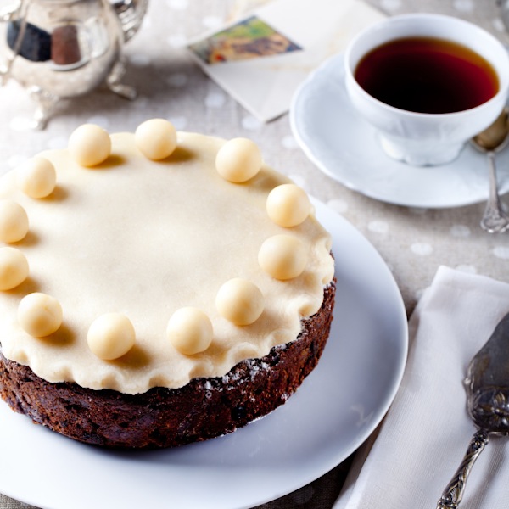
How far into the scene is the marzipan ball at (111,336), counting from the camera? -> about 645 millimetres
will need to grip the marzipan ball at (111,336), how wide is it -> about 27 millimetres
